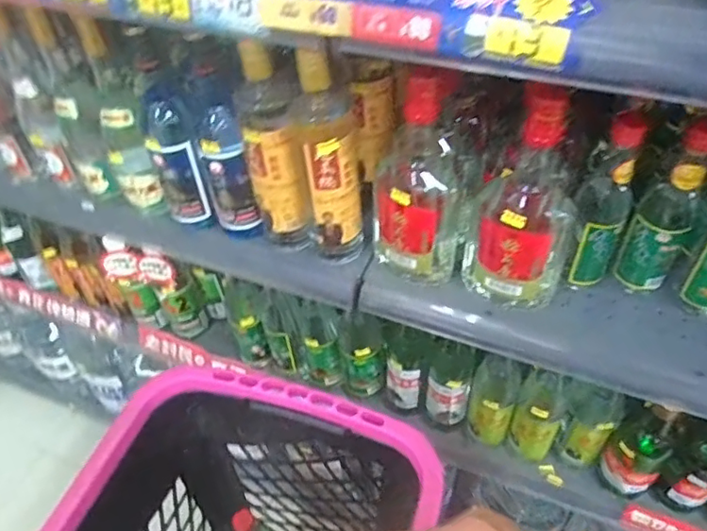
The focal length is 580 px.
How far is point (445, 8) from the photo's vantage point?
0.401 meters

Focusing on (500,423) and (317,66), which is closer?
(317,66)

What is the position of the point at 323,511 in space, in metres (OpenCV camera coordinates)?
(-0.044, 0.358, 0.840)

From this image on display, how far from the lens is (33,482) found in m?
1.519

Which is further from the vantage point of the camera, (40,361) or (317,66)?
(40,361)

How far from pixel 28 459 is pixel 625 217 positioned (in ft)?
5.159

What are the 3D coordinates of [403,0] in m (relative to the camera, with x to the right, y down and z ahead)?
(0.035, -0.188, 0.409)

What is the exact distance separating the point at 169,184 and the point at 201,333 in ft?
1.323

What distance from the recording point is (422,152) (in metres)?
0.567

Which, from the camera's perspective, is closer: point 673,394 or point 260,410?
point 673,394

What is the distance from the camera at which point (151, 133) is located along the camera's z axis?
0.649 metres

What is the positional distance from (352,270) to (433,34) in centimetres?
35.7

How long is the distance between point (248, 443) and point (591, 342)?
0.453 metres

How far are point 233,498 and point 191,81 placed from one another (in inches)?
24.50

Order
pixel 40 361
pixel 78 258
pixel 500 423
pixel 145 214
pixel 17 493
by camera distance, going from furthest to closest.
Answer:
pixel 17 493, pixel 40 361, pixel 78 258, pixel 500 423, pixel 145 214

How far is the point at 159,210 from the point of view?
2.533 ft

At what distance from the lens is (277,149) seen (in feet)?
1.992

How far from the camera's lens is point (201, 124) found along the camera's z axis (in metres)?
0.638

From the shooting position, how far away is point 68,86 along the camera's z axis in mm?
688

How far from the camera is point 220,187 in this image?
685 mm

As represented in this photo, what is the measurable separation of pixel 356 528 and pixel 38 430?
3.576 feet

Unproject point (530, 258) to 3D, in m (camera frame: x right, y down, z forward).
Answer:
(0.179, -0.007, 0.585)

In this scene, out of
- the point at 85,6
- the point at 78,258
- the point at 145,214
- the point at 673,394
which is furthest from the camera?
the point at 78,258
